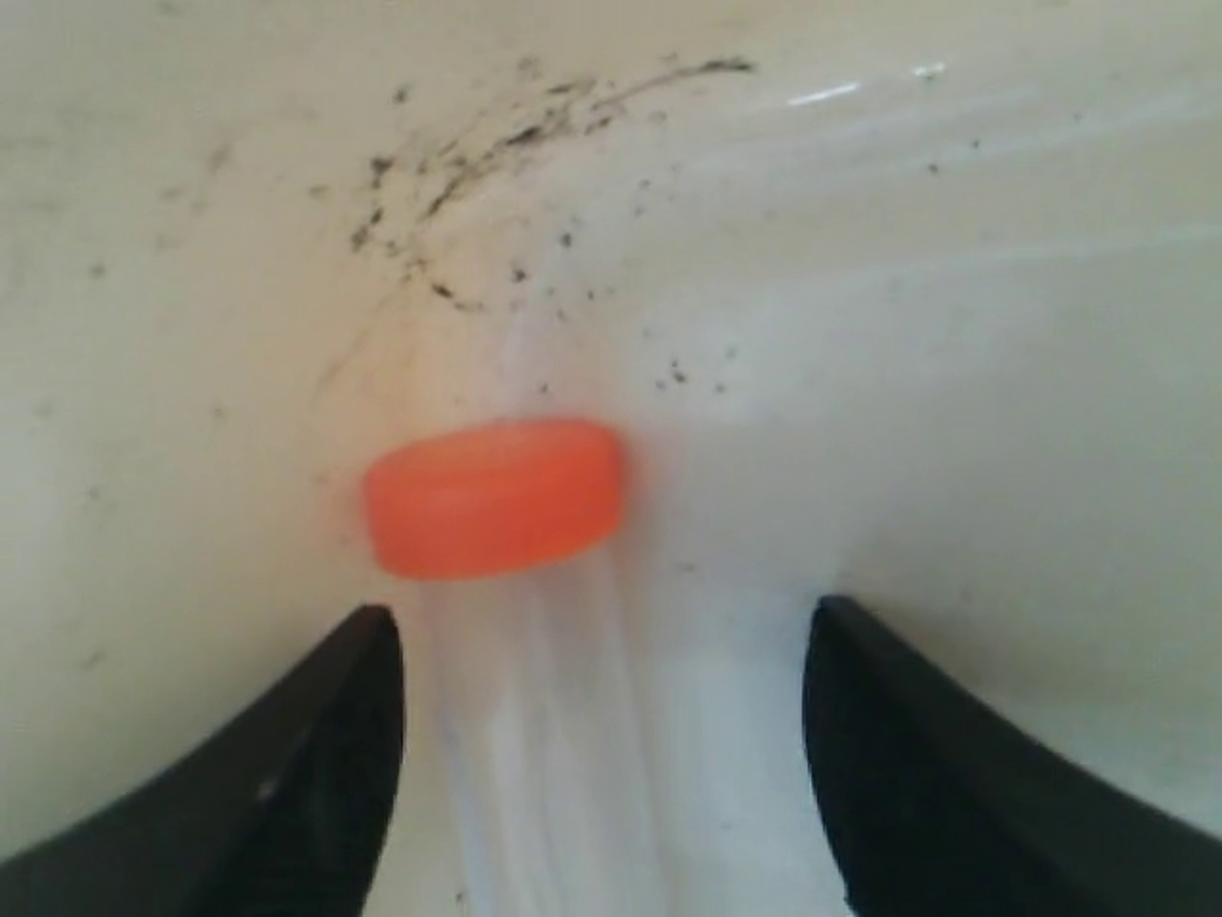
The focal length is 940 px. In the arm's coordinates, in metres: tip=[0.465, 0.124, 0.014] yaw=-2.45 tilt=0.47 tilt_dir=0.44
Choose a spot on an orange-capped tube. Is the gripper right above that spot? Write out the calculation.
Orange-capped tube: pixel (493, 497)
Where the gripper would land: (625, 645)
Offset right in the image ≈ -0.008 m
Offset up in the image ≈ 0.025 m
Image right, in the arm's axes = (cos(yaw), sin(yaw)) = (cos(-2.45), sin(-2.45)) = (-0.770, -0.638)
Image up, in the arm's axes = (-sin(yaw), cos(yaw)) = (0.638, -0.770)
Move = offset right * image right + offset up * image up = -0.008 * (-0.770, -0.638) + 0.025 * (0.638, -0.770) = (0.022, -0.014) m
New position = tip + move = (0.465, 0.124) + (0.022, -0.014) = (0.487, 0.110) m
Length of the move = sqrt(0.022^2 + (-0.014)^2) = 0.026 m
Lined up (within 0.02 m)? 0.026 >= 0.02, so no
